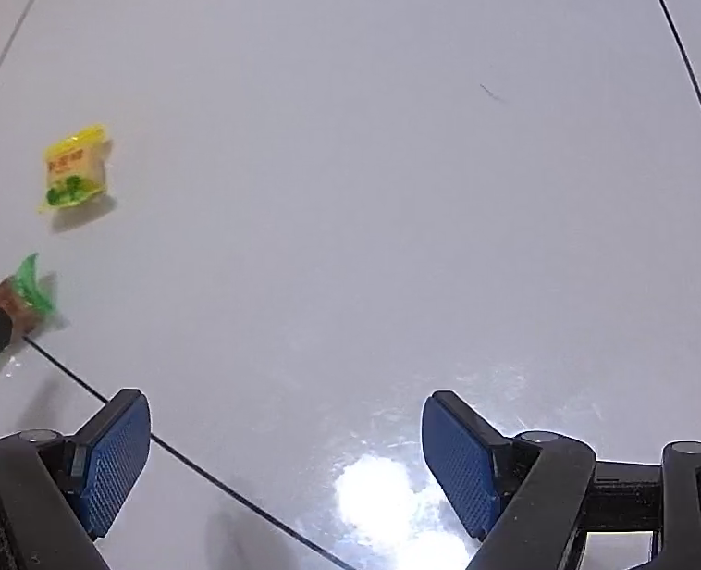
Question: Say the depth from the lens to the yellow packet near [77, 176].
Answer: 27.9cm

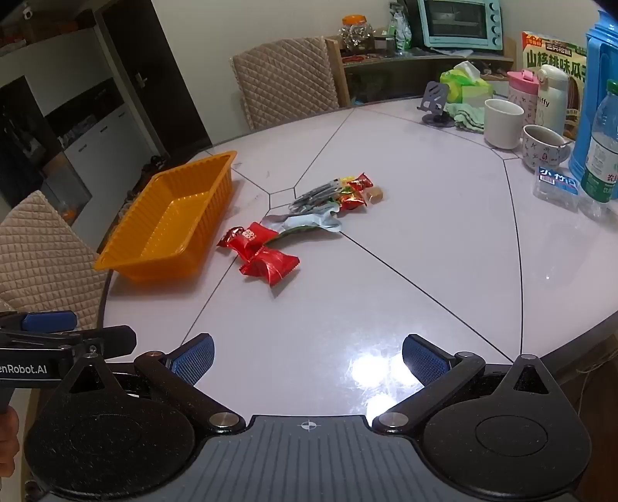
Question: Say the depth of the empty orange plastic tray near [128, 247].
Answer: 45.9cm

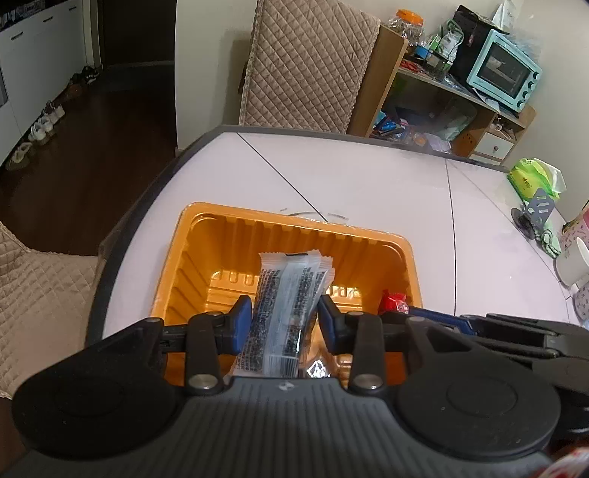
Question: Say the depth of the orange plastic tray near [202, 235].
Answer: 23.4cm

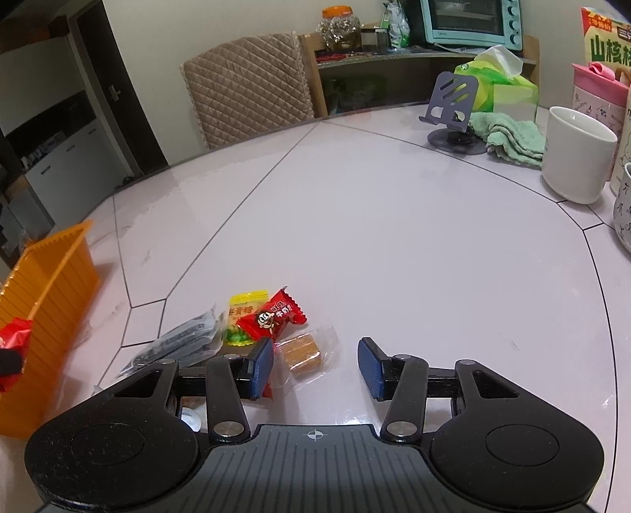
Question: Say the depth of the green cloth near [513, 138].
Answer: 26.4cm

